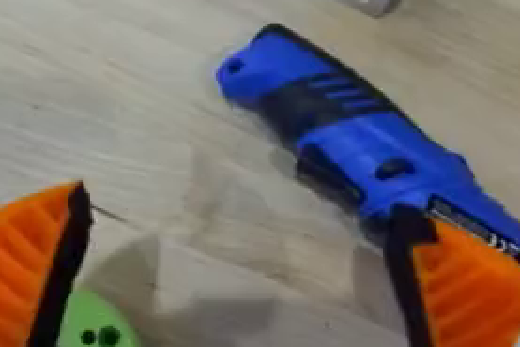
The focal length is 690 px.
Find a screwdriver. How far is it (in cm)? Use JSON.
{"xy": [380, 147], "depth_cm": 29.5}
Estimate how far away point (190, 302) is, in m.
0.311
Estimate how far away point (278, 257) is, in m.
0.319
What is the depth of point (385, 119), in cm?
30.1
